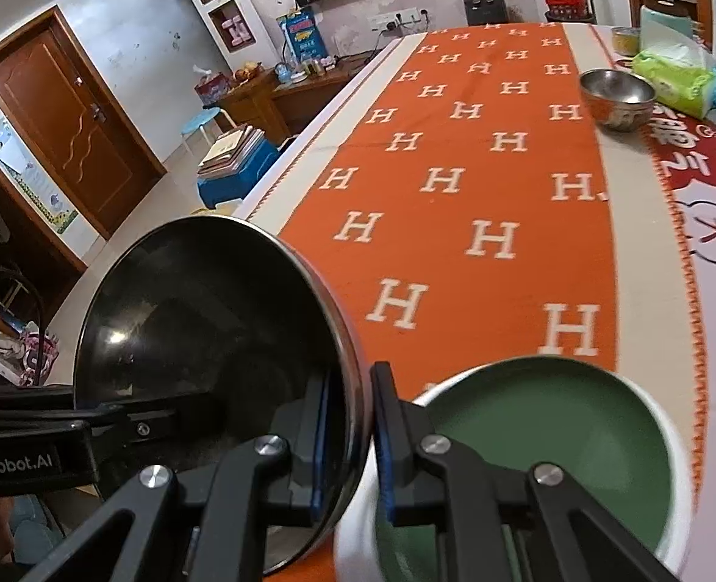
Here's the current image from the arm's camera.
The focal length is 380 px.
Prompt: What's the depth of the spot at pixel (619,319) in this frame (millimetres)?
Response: That's 238 millimetres.

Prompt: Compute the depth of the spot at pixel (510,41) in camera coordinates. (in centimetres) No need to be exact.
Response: Roughly 64 centimetres.

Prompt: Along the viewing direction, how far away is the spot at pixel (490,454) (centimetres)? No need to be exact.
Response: 20 centimetres or so.

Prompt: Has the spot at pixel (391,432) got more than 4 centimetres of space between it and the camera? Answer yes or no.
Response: Yes

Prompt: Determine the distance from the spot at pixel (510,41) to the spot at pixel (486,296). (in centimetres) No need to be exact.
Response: Looks like 69 centimetres.

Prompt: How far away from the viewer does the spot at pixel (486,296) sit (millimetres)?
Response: 300 millimetres, roughly.

